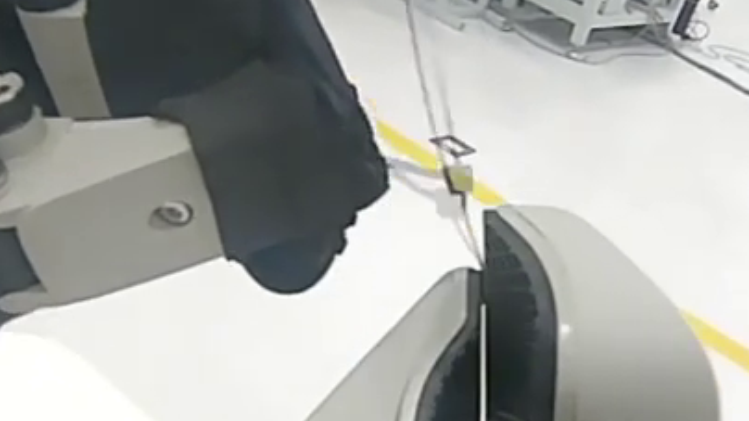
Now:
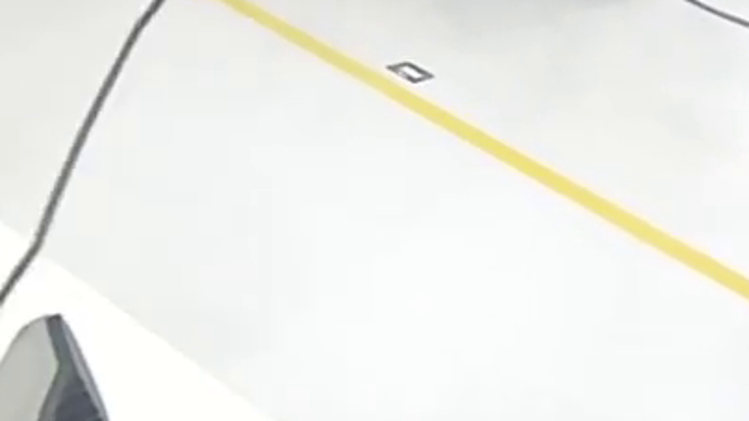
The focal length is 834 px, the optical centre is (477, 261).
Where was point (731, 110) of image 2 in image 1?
out of view
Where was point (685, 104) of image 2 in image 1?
[724, 189]
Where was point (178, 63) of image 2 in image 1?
hidden
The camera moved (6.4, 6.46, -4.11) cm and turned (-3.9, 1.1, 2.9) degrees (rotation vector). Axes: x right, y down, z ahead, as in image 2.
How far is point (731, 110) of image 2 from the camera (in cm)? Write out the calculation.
In image 1: out of view, so can't triangulate
Depth by eye ~ 319.5 cm
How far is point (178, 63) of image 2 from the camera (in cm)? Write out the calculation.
In image 1: hidden, so can't triangulate
Depth by eye ~ 236.1 cm
